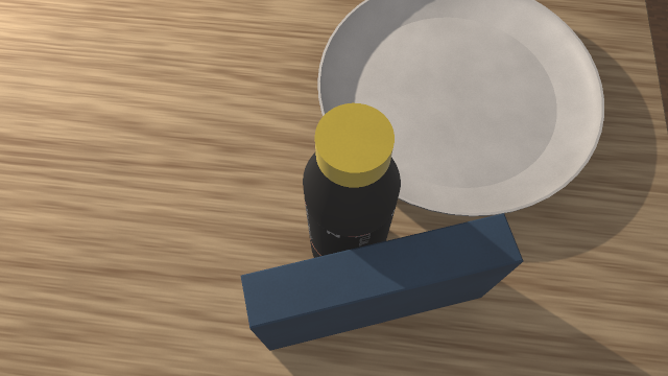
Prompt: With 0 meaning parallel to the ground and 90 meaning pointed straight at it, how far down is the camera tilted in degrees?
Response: 66

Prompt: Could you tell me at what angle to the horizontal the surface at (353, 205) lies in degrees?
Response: 71

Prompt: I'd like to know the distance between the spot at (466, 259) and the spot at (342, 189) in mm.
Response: 67

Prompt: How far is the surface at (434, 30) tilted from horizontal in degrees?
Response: 0

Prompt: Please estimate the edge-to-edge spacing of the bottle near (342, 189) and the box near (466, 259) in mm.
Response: 5

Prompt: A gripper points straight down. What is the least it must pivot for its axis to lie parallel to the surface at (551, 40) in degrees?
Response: 62

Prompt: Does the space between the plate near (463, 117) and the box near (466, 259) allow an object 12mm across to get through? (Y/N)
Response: Y.

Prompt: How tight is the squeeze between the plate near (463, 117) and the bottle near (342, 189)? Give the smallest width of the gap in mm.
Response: 12

